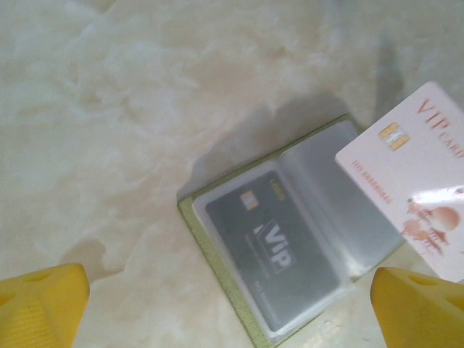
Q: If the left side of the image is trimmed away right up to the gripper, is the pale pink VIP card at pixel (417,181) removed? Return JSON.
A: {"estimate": "no"}
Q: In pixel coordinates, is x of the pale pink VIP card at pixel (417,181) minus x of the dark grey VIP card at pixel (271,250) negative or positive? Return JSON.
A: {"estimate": "positive"}
